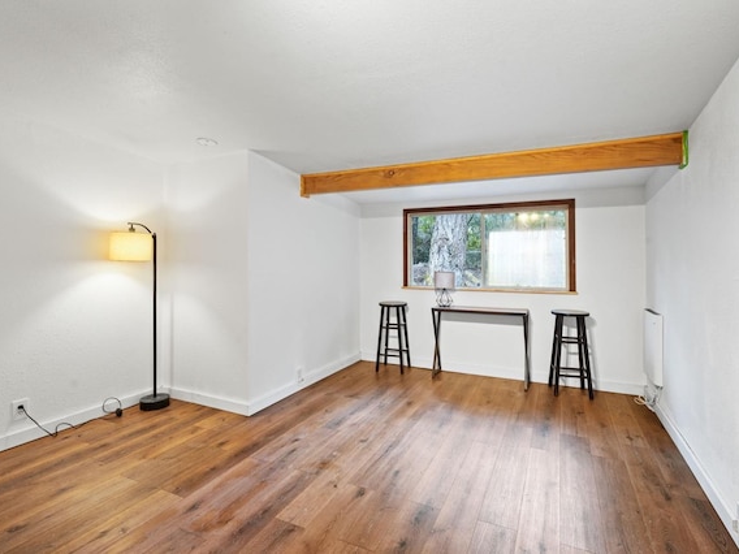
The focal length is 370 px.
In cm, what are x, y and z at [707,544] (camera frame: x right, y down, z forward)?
(158, 125, 173)

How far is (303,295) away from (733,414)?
11.0ft

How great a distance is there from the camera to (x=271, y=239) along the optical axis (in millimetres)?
3526

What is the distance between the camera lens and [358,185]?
146 inches

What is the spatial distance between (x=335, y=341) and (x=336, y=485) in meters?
2.47

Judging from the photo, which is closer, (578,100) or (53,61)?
(53,61)

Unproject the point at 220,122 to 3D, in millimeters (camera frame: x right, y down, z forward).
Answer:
(-1047, -1082, 2584)

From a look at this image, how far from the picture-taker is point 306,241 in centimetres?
408

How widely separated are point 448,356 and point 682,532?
3.00 m

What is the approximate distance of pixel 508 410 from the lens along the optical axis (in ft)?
11.3

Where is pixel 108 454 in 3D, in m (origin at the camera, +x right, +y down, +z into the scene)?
(-1.80, 1.23, 2.54)

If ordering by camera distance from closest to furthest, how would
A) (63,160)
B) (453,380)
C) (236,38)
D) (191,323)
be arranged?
(236,38) < (63,160) < (191,323) < (453,380)

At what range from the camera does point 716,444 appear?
2040mm

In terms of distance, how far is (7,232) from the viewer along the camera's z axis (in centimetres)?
255

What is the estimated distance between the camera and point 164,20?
152 cm

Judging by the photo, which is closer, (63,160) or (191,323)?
(63,160)

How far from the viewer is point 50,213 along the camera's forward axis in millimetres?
2790

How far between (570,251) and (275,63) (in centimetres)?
374

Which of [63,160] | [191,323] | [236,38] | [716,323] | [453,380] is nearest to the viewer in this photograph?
[236,38]

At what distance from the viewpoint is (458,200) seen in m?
4.72

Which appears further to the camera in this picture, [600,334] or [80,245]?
[600,334]

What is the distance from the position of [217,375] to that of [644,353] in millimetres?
4136

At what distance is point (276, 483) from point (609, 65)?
2901 mm
